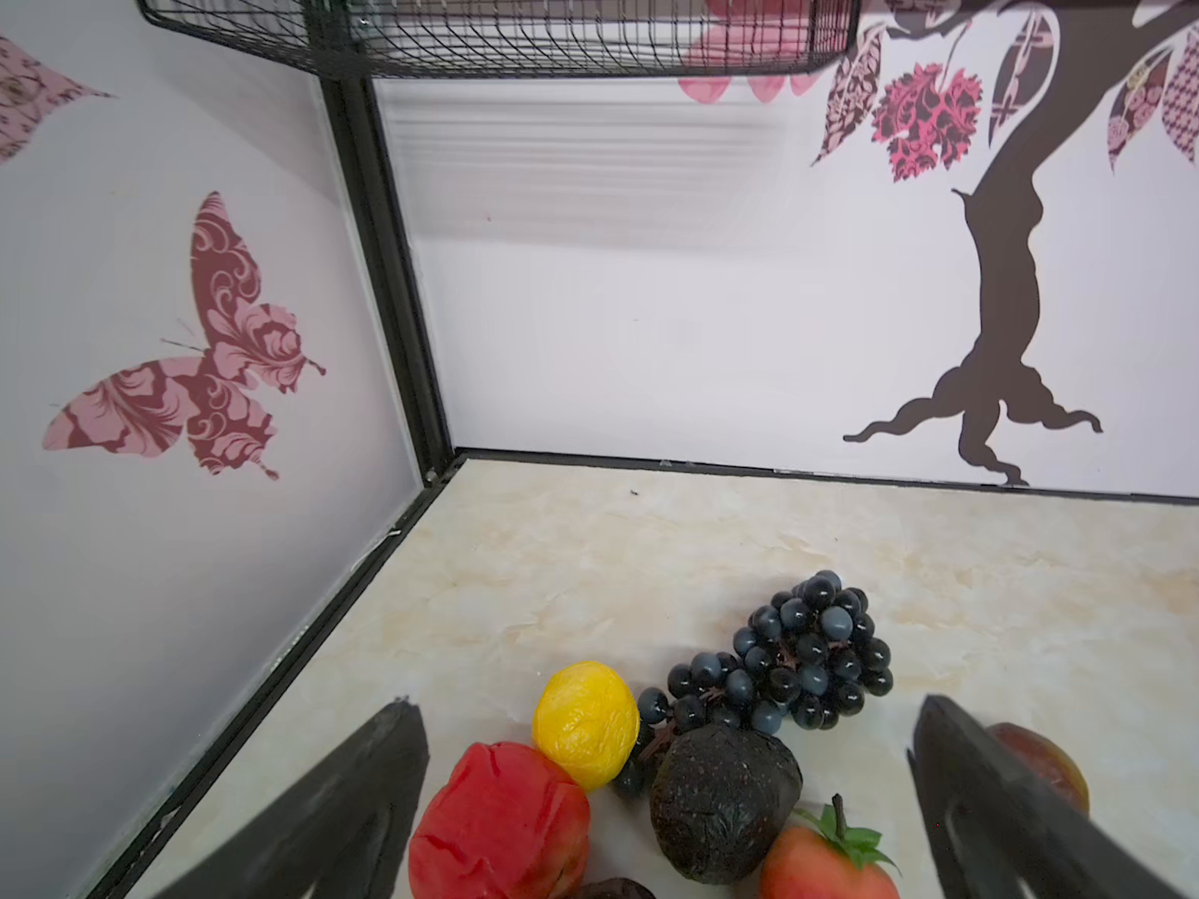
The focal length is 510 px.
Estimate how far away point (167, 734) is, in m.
0.314
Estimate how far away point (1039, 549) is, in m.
0.436
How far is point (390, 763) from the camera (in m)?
0.086
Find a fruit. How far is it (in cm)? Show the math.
Pixel: (722, 804)
Opposite edges: (659, 763), (777, 836)
Span in the image = sqrt((777 - 659)**2 + (836 - 763)**2) = 139 px
True span ~ 5.9 cm
Distance from the camera = focal length * true span / span in the image = 510 * 5.9 / 139 = 21.6 cm
